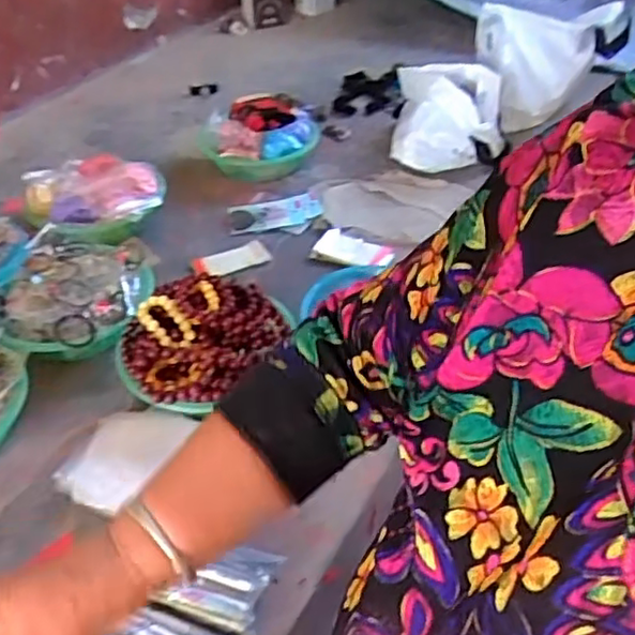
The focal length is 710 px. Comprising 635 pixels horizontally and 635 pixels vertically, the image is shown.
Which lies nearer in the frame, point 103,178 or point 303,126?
point 103,178

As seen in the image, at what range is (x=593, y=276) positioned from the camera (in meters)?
0.242

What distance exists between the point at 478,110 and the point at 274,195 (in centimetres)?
44.4

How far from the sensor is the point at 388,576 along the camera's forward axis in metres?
0.304

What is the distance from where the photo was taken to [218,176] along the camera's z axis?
1405 millimetres

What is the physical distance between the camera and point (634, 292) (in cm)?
23.4

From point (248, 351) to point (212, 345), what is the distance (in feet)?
0.158

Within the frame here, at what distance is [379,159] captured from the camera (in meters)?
1.511

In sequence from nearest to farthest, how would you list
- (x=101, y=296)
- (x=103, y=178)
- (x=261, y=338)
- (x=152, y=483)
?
(x=152, y=483), (x=261, y=338), (x=101, y=296), (x=103, y=178)

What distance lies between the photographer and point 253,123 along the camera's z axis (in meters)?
1.362

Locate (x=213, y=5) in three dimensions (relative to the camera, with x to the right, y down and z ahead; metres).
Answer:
(-0.330, -0.989, 2.243)

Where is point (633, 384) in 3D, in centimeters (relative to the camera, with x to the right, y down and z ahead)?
(10.1, 2.2, 22.5)

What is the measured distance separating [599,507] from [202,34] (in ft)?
7.130

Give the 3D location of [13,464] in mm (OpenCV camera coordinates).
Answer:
(-377, 182, 886)

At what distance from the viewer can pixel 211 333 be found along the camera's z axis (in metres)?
0.901

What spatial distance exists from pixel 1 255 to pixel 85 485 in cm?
45.5

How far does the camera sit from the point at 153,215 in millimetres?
1251

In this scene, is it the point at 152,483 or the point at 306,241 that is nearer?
the point at 152,483

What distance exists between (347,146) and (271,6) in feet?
2.823

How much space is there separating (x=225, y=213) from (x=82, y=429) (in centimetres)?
52.9

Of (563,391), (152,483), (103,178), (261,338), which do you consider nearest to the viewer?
(563,391)

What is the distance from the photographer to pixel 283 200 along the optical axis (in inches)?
53.11

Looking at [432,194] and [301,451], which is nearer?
[301,451]
